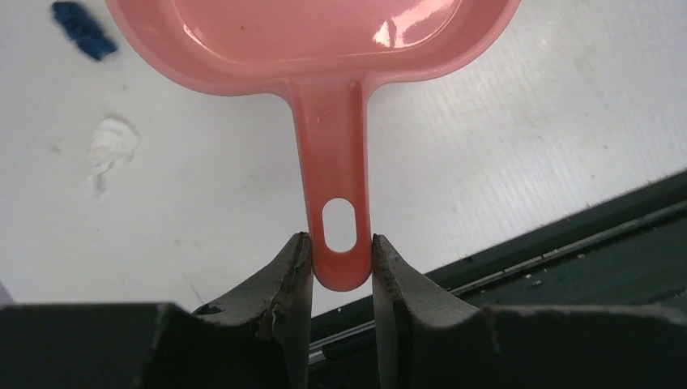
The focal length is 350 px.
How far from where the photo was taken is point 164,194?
0.33m

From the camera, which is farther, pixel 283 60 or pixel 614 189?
pixel 614 189

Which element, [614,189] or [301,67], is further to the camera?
[614,189]

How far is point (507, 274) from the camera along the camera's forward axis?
30.4 cm

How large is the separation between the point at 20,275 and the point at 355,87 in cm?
45.7

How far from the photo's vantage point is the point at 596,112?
0.26 m

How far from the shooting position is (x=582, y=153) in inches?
10.52

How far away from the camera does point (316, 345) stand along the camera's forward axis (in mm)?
347

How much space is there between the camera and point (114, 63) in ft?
0.98

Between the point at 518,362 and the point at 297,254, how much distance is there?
89mm

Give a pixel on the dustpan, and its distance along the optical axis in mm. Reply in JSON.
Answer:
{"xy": [324, 49], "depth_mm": 138}

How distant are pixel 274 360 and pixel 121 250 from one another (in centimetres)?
35.9

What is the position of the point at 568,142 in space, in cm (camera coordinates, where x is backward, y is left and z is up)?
(-26.7, -16.8, 4.3)

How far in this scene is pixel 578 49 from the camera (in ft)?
0.82

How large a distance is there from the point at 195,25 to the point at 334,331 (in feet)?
0.94

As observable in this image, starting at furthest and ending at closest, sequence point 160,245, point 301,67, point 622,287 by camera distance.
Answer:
point 160,245 → point 622,287 → point 301,67

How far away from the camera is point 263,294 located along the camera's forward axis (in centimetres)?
8.2

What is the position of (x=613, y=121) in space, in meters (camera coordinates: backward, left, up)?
(-0.258, -0.197, 0.057)
